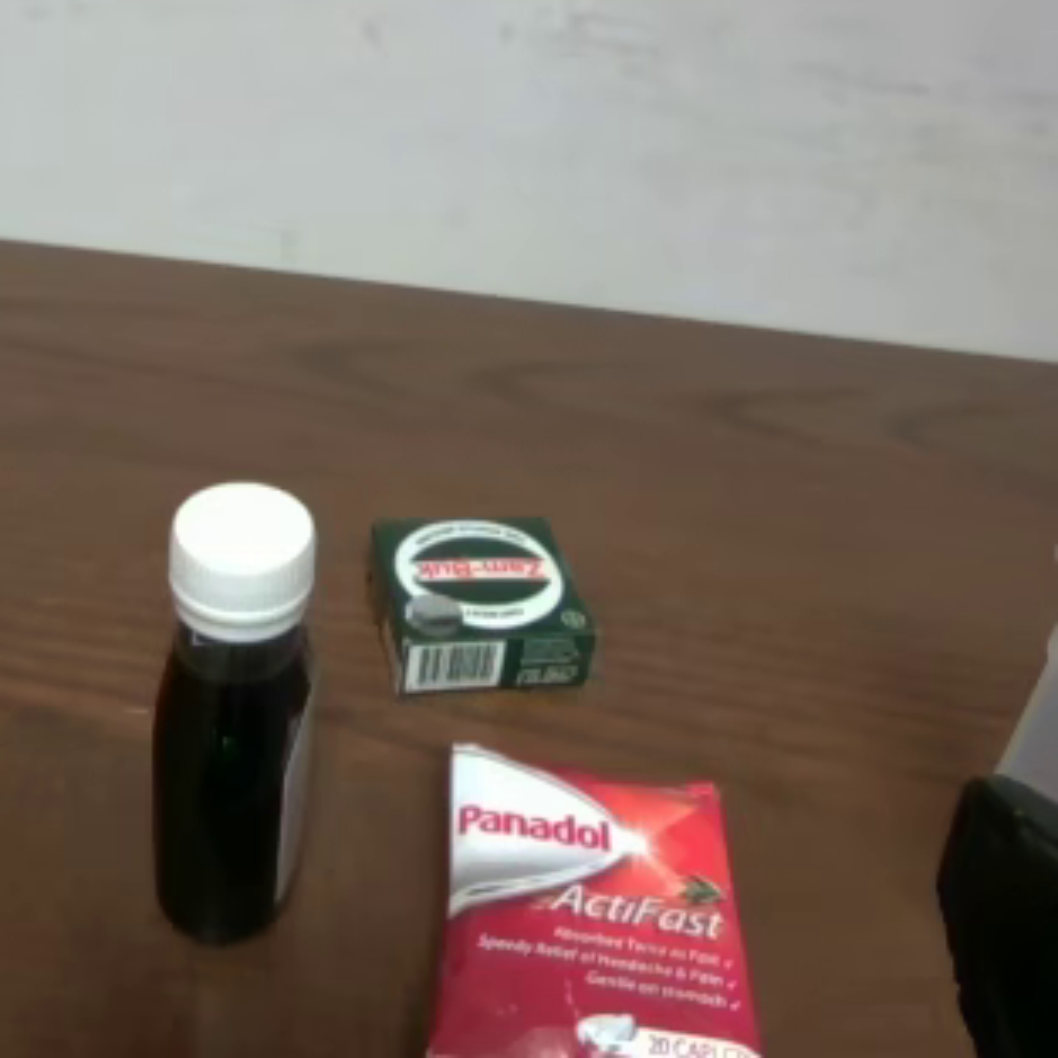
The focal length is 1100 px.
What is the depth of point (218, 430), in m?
0.469
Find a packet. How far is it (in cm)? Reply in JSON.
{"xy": [596, 971], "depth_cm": 23.3}
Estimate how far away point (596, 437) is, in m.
0.495
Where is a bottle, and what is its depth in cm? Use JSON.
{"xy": [234, 701], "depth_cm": 22.9}
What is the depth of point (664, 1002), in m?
0.230
